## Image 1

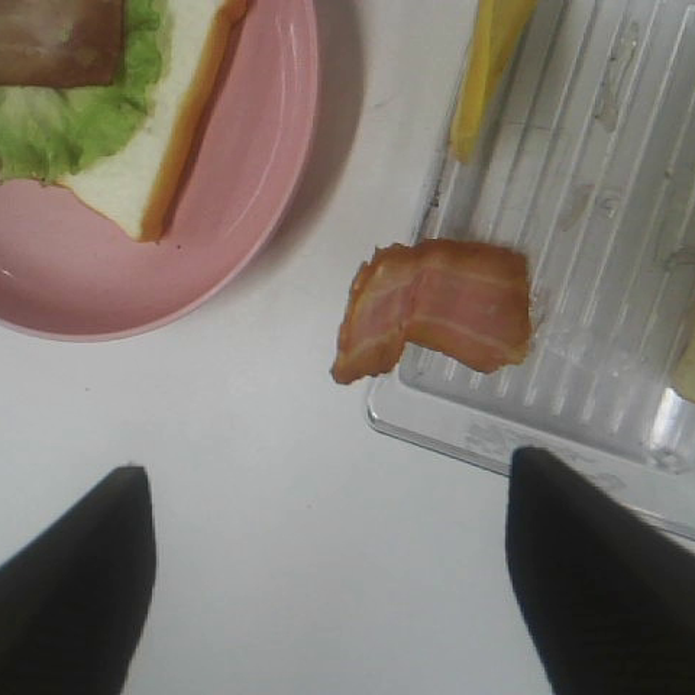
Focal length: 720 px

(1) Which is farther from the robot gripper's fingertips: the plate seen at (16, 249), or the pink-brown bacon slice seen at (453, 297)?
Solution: The plate
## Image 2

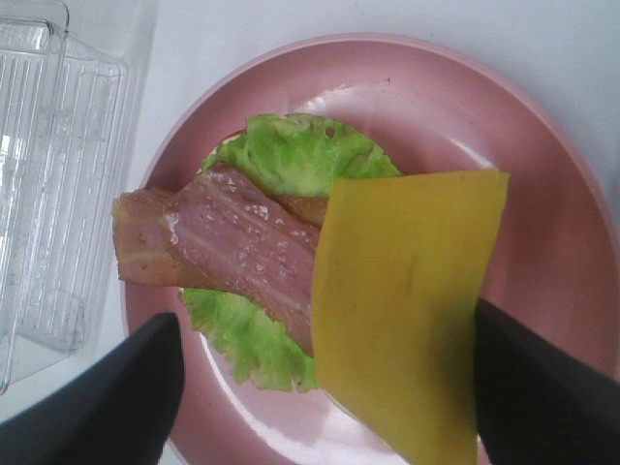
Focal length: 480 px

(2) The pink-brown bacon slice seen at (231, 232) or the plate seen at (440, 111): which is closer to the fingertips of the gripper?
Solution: The pink-brown bacon slice
